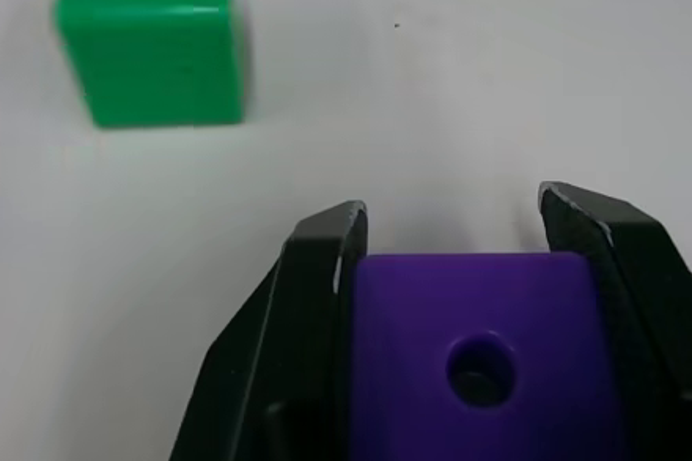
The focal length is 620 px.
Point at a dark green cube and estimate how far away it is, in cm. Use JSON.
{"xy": [150, 24], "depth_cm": 10.9}
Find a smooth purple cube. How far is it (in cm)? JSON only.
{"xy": [486, 386], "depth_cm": 7.6}
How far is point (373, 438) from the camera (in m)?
0.067
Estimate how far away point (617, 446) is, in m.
0.066
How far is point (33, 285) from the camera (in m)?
0.102
